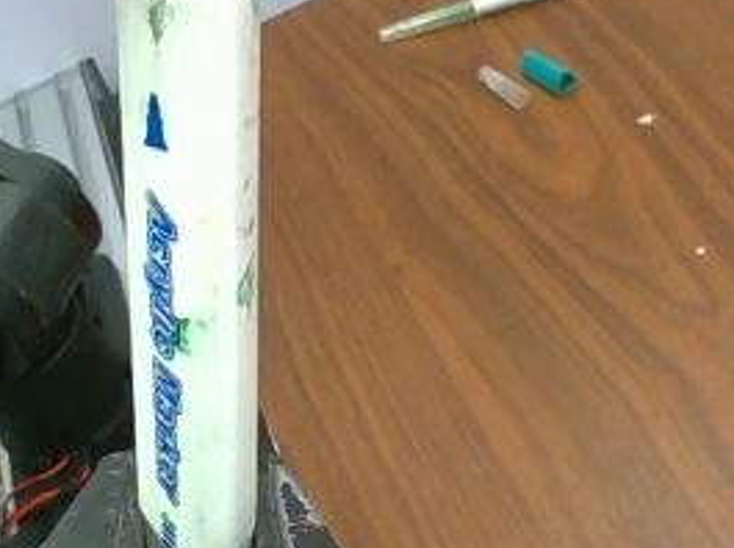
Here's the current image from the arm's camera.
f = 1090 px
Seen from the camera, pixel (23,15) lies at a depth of 671mm.
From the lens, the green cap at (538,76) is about 569mm away.
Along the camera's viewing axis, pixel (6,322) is 378mm out.
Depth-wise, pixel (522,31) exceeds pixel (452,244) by 92mm.
